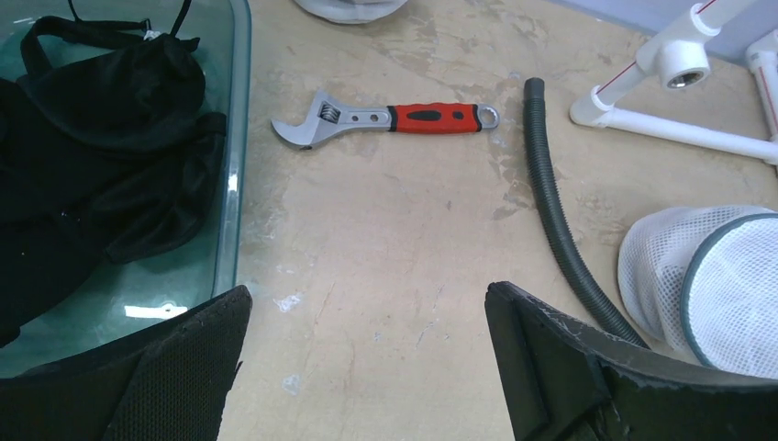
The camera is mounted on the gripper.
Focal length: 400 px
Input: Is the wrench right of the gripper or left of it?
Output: Right.
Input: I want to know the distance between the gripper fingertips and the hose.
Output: Around 35.4 cm.
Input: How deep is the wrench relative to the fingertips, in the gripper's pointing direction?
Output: Around 29.3 cm.
